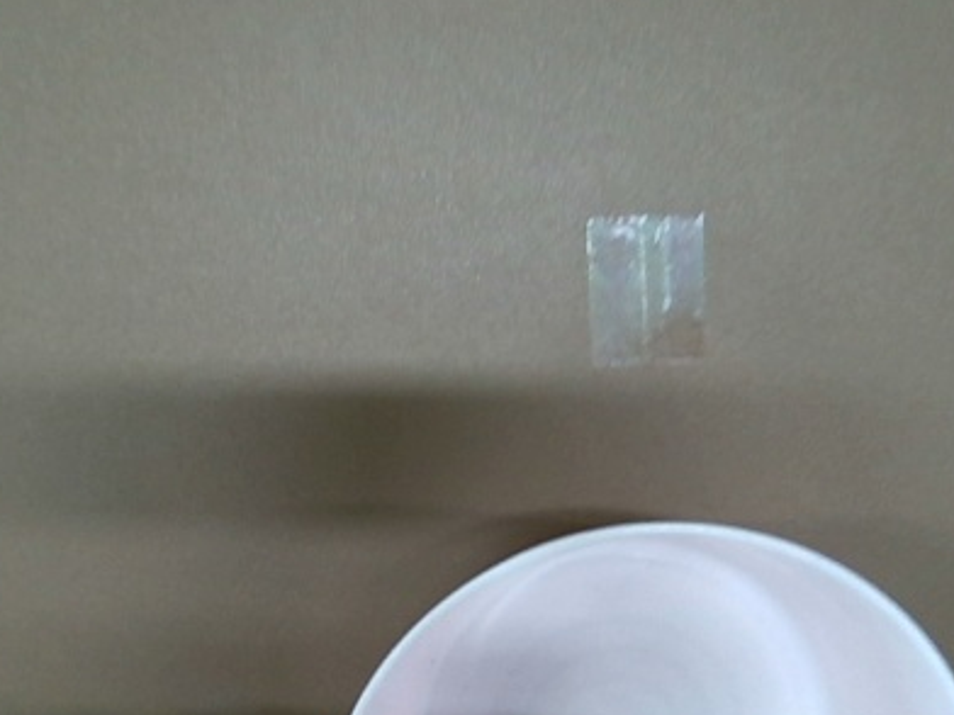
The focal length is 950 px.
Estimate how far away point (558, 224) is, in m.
0.193
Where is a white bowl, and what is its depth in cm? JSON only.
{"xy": [699, 674], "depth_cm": 20.7}
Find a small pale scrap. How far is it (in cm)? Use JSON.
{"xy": [643, 256], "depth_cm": 19.4}
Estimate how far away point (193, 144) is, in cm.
19.0
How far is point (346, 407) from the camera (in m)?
0.200
